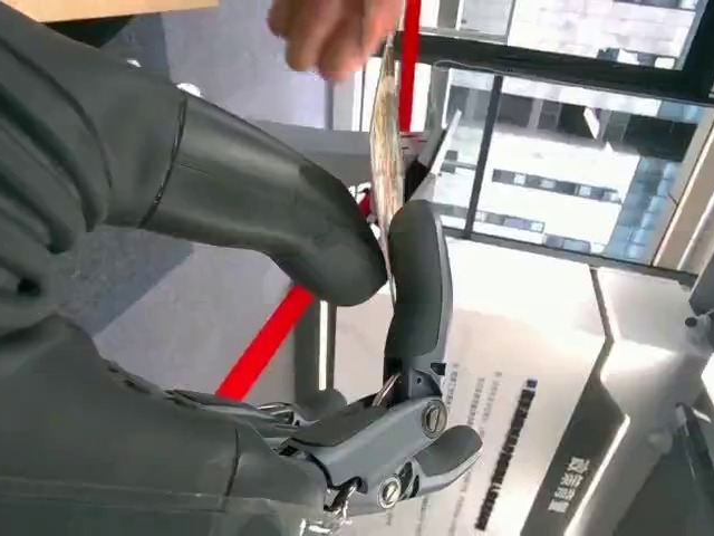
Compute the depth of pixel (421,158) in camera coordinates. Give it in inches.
45.5
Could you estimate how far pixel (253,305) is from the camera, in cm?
268.0
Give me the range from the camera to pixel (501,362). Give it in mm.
3102
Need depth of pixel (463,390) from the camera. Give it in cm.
325.1
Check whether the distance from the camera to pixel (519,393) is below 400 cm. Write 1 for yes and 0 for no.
1
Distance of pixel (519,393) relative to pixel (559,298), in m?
0.698
